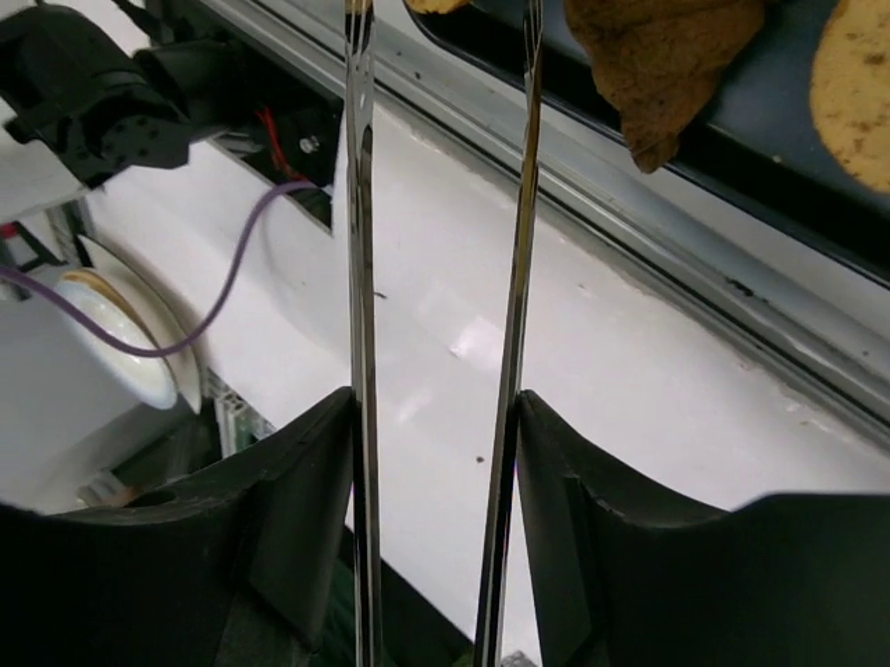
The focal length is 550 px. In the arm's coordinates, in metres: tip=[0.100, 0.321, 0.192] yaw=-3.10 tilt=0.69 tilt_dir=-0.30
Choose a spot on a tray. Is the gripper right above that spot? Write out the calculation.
Tray: at (753, 149)
Spot straight below the gripper: (671, 194)
Error right in the image ~ 0.028 m
Error up in the image ~ 0.028 m
Image right, in the arm's axes = (cos(yaw), sin(yaw)) = (cos(-3.10), sin(-3.10)) = (-0.999, -0.042)
Image up, in the arm's axes = (-sin(yaw), cos(yaw)) = (0.042, -0.999)
Move = error right * image right + error up * image up = 0.028 * (-0.999, -0.042) + 0.028 * (0.042, -0.999) = (-0.027, -0.029) m
New position = tip + move = (0.100, 0.321) + (-0.027, -0.029) = (0.073, 0.292) m
Length of the move = sqrt((-0.027)**2 + (-0.029)**2) = 0.040 m
Lined up (within 0.02 m)? 0.040 >= 0.02, so no
